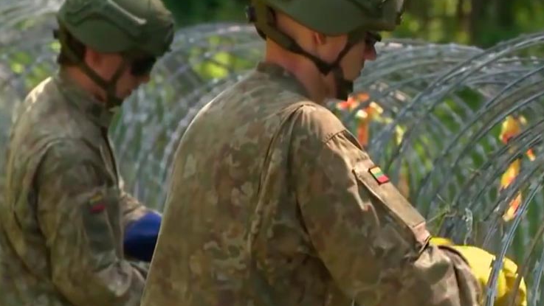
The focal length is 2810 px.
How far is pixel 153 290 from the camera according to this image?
23.7ft

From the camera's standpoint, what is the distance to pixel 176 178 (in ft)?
23.2

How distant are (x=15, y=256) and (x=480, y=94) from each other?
153 inches

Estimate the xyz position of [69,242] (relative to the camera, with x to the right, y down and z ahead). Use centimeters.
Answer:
(-65, 29, 898)

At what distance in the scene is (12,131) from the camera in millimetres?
9674

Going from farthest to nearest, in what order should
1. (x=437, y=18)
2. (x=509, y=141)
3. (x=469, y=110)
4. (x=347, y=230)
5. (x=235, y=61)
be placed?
(x=437, y=18)
(x=235, y=61)
(x=469, y=110)
(x=509, y=141)
(x=347, y=230)

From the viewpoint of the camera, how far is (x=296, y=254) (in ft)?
21.8

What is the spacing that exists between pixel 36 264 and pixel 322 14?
2828mm

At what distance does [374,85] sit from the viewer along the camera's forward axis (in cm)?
1311

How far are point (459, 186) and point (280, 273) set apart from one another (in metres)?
6.91

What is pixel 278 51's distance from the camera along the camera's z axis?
22.8 feet

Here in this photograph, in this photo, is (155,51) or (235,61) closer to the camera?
(155,51)

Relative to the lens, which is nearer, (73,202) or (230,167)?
(230,167)

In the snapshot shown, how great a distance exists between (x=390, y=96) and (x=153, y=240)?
11.3ft

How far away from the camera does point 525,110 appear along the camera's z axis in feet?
41.9

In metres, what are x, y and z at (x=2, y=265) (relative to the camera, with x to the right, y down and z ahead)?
(-0.91, 0.38, 9.52)

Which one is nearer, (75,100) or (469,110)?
(75,100)

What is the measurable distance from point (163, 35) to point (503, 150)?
72.5 inches

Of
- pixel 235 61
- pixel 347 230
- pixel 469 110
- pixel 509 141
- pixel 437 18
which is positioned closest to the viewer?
pixel 347 230

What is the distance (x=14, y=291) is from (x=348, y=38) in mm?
2911

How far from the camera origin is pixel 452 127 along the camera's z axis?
18.0m

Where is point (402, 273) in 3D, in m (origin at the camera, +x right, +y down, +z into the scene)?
(0.30, 0.28, 6.51)

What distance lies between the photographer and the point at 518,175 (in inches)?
323
